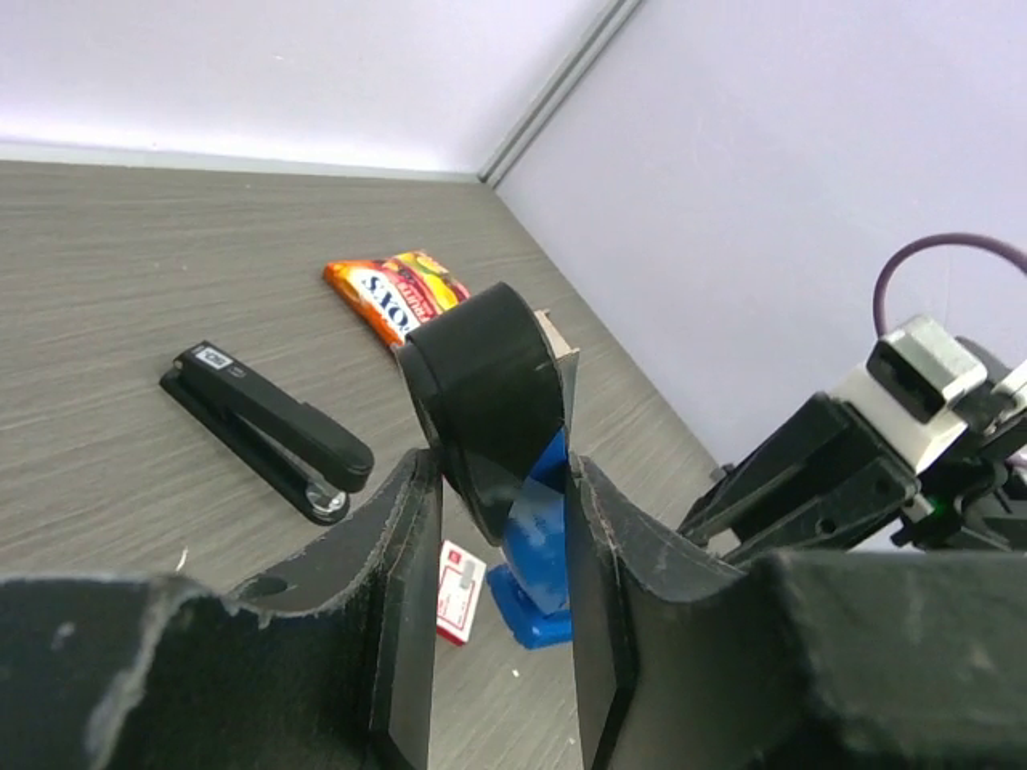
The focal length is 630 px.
Prompt: How long would the black stapler at [291, 441] be if I held it up to a ruler?
Response: About 14.2 centimeters.

Prompt: distance the black stapler at [291, 441] and the white-and-red box at [461, 570]
Response: About 15.8 centimeters.

